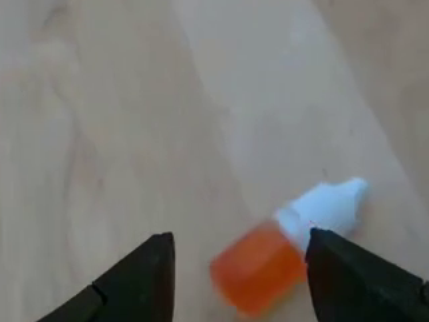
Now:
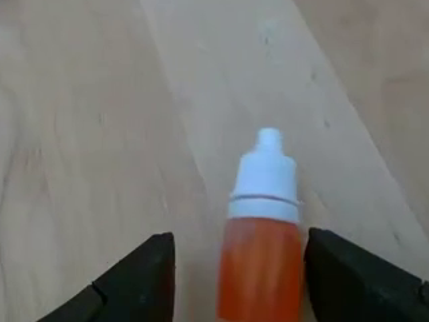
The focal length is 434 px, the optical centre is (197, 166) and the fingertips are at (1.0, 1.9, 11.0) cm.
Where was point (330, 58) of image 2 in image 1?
[353, 67]
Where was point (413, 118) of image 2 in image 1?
out of view
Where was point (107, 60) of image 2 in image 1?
[151, 72]
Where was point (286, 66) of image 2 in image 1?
[312, 75]
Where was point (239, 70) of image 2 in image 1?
[270, 80]
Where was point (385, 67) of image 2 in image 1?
[404, 76]
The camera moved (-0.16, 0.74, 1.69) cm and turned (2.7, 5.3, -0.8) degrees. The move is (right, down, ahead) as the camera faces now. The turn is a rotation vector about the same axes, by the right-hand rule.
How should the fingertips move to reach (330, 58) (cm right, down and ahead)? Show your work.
In image 1: (353, 67)
Lens distortion: small
Without the rotation = (353, 67) rotated by (-2.7, -5.3, 0.8) degrees = (309, 93)
Disparity in y = 93 − 58 = 35 px
Pixels from centre = 93 − 166 = -73 px
Depth = (focal length × move down − pixels from centre × move ahead) ÷ disparity = (434 × 0.74 − (-73) × 1.69) ÷ 35 = (321.16 − (-123.37)) ÷ 35 = 444.53 ÷ 35 = 12.7 cm
Right of the camera = (x − centre x) × depth ÷ focal length = (330 − 197) × 12.7 ÷ 434 = 3.9 cm
Down from the camera = (y − centre y) × depth ÷ focal length = (58 − 166) × 12.7 ÷ 434 = -3.2 cm
From the fingertips = (right, down, depth) − fingertips = (3.9, -3.2, 12.7) − (1.0, 1.9, 11.0) = (2.9, -5.1, 1.7) cm
Between the fingers? no
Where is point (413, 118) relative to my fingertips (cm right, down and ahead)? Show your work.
In image 1: out of view, so can't triangulate
Depth by eye ≈ 11.4 cm
Right of the camera = (x − centre x) × depth ÷ focal length = (413 − 197) × 11.4 ÷ 434 = 5.7 cm
Down from the camera = (y − centre y) × depth ÷ focal length = (118 − 166) × 11.4 ÷ 434 = -1.3 cm
From the fingertips = (right, down, depth) − fingertips = (5.7, -1.3, 11.4) − (1.0, 1.9, 11.0) = (4.7, -3.2, 0.4) cm
Between the fingers? no
